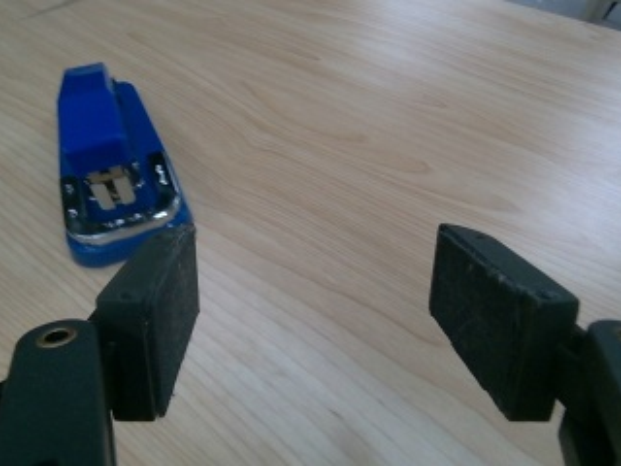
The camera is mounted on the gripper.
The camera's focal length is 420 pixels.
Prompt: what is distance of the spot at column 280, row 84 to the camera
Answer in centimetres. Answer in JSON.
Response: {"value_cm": 28.8}

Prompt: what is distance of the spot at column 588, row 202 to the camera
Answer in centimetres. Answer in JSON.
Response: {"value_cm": 23.1}

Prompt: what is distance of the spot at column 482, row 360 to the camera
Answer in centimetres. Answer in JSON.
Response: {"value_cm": 8.5}

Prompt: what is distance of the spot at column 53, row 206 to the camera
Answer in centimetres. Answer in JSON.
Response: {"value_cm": 20.9}

